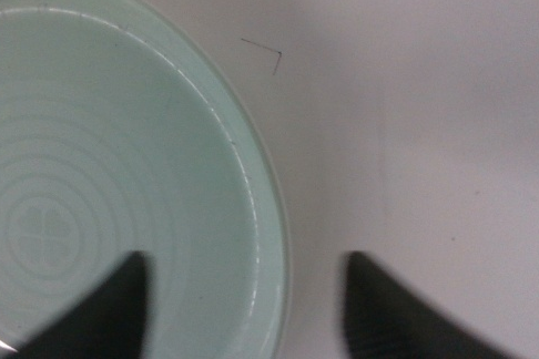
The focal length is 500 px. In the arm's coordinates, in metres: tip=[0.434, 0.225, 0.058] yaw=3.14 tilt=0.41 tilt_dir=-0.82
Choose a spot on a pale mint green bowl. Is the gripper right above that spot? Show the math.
Pale mint green bowl: pixel (62, 152)
Going straight down, the gripper lands at: (275, 252)
Error right in the image ≈ -0.076 m
Error up in the image ≈ 0.032 m
Image right, in the arm's axes = (cos(yaw), sin(yaw)) = (cos(3.14), sin(3.14)) = (-1.000, 0.002)
Image up, in the arm's axes = (-sin(yaw), cos(yaw)) = (-0.002, -1.000)
Move = error right × image right + error up × image up = -0.076 × (-1.000, 0.002) + 0.032 × (-0.002, -1.000) = (0.076, -0.032) m
New position = tip + move = (0.434, 0.225) + (0.076, -0.032) = (0.510, 0.193) m
Length of the move = √(0.076² + (-0.032)²) = 0.082 m
Lined up (within 0.02 m)? 0.082 ≥ 0.02, so no
